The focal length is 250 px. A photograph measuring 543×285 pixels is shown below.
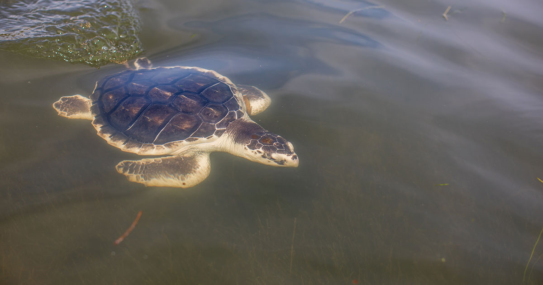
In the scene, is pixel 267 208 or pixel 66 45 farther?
pixel 66 45

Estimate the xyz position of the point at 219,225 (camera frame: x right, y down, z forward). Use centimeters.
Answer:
(-49, 79, 237)

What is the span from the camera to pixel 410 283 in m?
2.09

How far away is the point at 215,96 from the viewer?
10.7 ft

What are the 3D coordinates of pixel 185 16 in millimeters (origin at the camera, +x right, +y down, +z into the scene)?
(-1703, -2481, 4918)

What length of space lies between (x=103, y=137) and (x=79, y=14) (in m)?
2.89

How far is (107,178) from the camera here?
2607mm

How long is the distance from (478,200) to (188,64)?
13.9ft

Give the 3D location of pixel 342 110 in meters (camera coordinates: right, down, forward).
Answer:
(0.99, -0.45, 3.46)

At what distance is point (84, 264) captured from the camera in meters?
2.08

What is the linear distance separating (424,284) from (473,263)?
548 mm

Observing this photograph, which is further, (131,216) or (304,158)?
(304,158)

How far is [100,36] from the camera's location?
13.4 feet

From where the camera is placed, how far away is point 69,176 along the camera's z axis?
2574 millimetres

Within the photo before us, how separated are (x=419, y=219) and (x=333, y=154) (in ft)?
3.54

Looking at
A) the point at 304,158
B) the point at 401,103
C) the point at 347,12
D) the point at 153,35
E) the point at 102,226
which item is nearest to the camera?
the point at 102,226

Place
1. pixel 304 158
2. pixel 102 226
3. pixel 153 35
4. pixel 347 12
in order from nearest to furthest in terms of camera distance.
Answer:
pixel 102 226 < pixel 304 158 < pixel 153 35 < pixel 347 12

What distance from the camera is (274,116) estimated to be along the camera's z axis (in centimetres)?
344

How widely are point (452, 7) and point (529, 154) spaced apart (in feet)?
13.1

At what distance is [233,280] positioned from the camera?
6.75 feet

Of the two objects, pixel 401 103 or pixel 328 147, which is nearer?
pixel 328 147

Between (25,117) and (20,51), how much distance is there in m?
1.56

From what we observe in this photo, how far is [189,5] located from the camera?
5160 mm
